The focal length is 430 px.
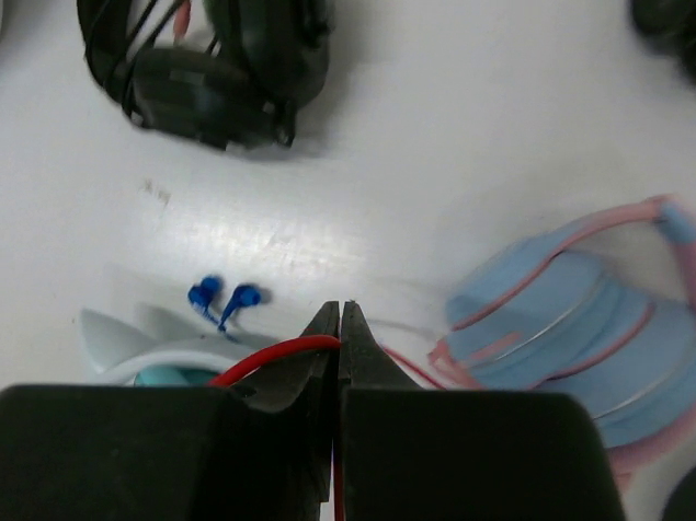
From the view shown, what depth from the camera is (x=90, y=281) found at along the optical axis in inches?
12.33

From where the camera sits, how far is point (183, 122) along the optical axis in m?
0.238

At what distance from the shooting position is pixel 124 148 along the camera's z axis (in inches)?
12.07

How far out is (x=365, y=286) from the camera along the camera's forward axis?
0.918ft

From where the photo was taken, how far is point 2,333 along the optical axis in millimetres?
326

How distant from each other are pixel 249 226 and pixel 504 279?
0.171 metres

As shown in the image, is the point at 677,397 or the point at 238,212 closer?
the point at 677,397

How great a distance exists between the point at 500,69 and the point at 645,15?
0.079 metres

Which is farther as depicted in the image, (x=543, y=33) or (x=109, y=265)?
(x=109, y=265)

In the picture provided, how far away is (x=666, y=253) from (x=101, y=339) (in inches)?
13.36

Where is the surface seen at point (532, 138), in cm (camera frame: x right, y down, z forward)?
(11.4, -7.5, 26.1)

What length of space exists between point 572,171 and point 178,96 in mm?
231

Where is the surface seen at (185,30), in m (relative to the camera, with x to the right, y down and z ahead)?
(-0.107, -0.153, 0.284)

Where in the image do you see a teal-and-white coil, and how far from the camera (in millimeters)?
[162,365], 239 millimeters

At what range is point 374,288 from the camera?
279 mm

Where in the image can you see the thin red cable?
[270, 354]

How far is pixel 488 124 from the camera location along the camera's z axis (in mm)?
265

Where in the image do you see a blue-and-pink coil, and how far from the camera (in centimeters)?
(568, 326), 18.9 centimeters

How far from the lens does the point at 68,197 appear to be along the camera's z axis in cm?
31.5

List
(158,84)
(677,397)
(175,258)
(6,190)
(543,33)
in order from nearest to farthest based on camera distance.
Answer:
(677,397), (158,84), (543,33), (175,258), (6,190)
